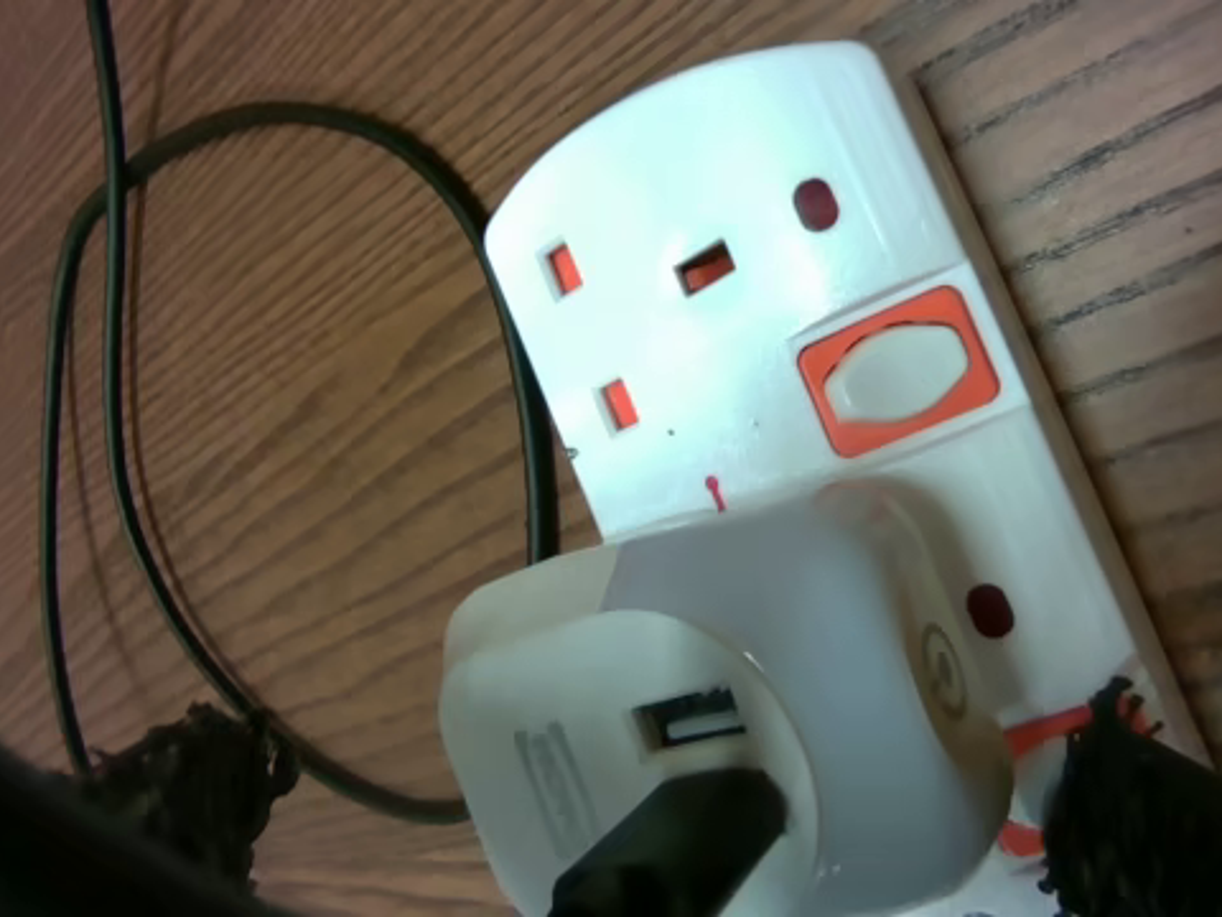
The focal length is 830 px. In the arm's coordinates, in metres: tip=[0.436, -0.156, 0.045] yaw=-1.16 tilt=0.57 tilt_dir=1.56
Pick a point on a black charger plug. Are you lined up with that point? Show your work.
Black charger plug: pixel (678, 841)
Going straight down, the gripper lands at: (668, 757)
Offset right in the image: about 0.013 m
Offset up in the image: about 0.006 m (as if seen from straight overhead; perspective puts the point's pixel below the landing spot)
Image right, in the arm's axes = (cos(yaw), sin(yaw)) = (cos(-1.16), sin(-1.16)) = (0.399, -0.917)
Image up, in the arm's axes = (-sin(yaw), cos(yaw)) = (0.917, 0.399)
Move = offset right * image right + offset up * image up = 0.013 * (0.399, -0.917) + 0.006 * (0.917, 0.399) = (0.011, -0.010) m
Goal = tip + move = (0.436, -0.156) + (0.011, -0.010) = (0.447, -0.166) m
Distance to move = sqrt(0.011^2 + (-0.010)^2) = 0.015 m
Lined up (within 0.02 m)? 0.015 < 0.02, so yes
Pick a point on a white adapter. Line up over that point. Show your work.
White adapter: pixel (729, 689)
Going straight down, the gripper lands at: (668, 757)
Offset right in the image: about 0.010 m
Offset up in the image: about 0.014 m
Image right, in the arm's axes = (cos(yaw), sin(yaw)) = (cos(-1.16), sin(-1.16)) = (0.399, -0.917)
Image up, in the arm's axes = (-sin(yaw), cos(yaw)) = (0.917, 0.399)
Move = offset right * image right + offset up * image up = 0.010 * (0.399, -0.917) + 0.014 * (0.917, 0.399) = (0.017, -0.004) m
Goal = tip + move = (0.436, -0.156) + (0.017, -0.004) = (0.453, -0.160) m
Distance to move = sqrt(0.017^2 + (-0.004)^2) = 0.017 m
Already lined up (within 0.02 m)? 0.017 < 0.02, so yes
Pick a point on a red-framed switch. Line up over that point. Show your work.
Red-framed switch: pixel (897, 383)
Going straight down, the gripper lands at: (668, 757)
Offset right in the image: about 0.016 m
Offset up in the image: about 0.041 m
Image right, in the arm's axes = (cos(yaw), sin(yaw)) = (cos(-1.16), sin(-1.16)) = (0.399, -0.917)
Image up, in the arm's axes = (-sin(yaw), cos(yaw)) = (0.917, 0.399)
Move = offset right * image right + offset up * image up = 0.016 * (0.399, -0.917) + 0.041 * (0.917, 0.399) = (0.044, 0.002) m
Goal = tip + move = (0.436, -0.156) + (0.044, 0.002) = (0.480, -0.154) m
Distance to move = sqrt(0.044^2 + 0.002^2) = 0.044 m
Already lined up (within 0.02 m)? 0.044 >= 0.02, so no
